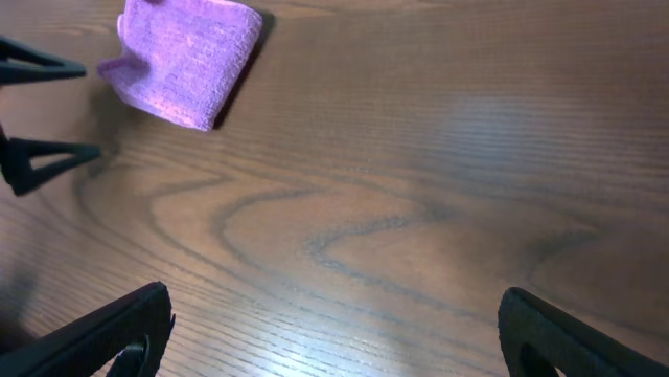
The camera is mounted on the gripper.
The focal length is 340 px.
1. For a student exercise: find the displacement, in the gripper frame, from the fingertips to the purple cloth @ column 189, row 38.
That's 14.3 cm to the left, 6.7 cm up and 29.3 cm forward.
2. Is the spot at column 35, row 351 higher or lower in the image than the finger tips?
The spot at column 35, row 351 is lower in the image.
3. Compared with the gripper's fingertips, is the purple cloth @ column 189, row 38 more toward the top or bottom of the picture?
The purple cloth @ column 189, row 38 is nearer the top of the picture than the gripper's fingertips.
